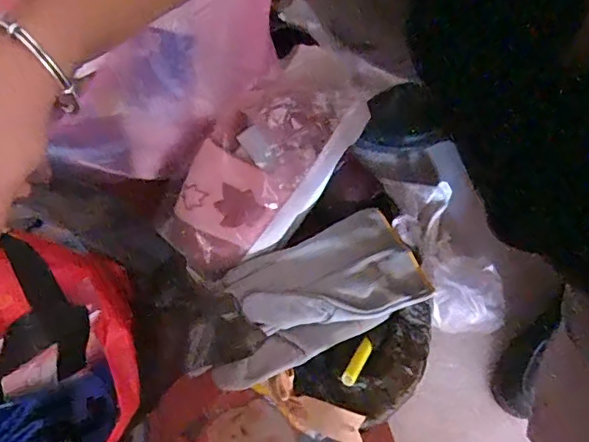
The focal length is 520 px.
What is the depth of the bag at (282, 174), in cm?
57.6
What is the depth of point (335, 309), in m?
0.563
